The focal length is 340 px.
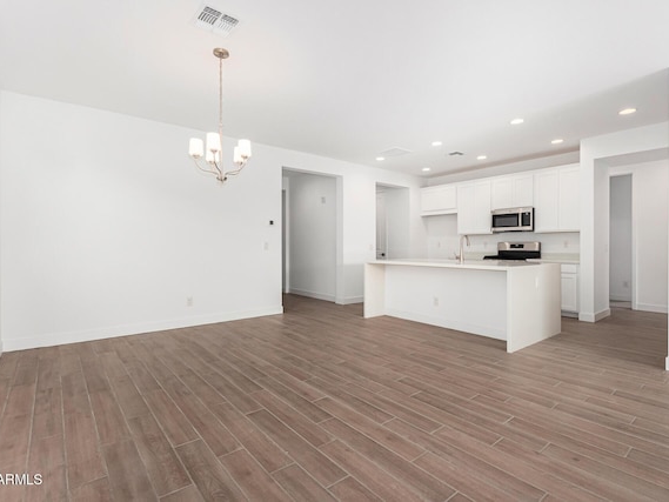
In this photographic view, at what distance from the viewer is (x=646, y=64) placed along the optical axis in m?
2.97

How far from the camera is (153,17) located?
2.38 meters

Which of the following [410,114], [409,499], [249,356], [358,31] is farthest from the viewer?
[410,114]

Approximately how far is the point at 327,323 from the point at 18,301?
3.49 metres

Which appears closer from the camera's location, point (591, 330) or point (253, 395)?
point (253, 395)

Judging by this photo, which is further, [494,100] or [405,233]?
[405,233]

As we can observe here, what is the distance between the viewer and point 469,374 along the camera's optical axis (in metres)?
2.94

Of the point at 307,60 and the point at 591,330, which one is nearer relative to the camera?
the point at 307,60

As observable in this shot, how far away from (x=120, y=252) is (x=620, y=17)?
5.17 metres

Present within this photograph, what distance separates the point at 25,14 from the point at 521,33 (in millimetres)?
3509

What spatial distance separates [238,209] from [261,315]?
1.66 m

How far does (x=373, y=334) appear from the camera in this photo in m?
4.27

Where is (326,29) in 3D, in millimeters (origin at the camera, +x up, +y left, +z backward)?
(1607, 60, -2505)

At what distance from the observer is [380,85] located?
3372 millimetres

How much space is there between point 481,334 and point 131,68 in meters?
4.61

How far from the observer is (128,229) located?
4.25 m

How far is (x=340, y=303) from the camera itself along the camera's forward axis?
6.54 metres

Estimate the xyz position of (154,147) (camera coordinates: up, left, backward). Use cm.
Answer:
(132, 230, -441)

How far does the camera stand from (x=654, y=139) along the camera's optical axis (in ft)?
14.7

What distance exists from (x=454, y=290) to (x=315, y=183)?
13.1ft

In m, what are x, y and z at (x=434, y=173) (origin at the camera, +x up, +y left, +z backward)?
(1.71, -2.20, -7.60)

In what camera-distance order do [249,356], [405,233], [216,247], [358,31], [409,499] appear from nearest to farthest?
1. [409,499]
2. [358,31]
3. [249,356]
4. [216,247]
5. [405,233]

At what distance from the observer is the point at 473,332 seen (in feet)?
14.0
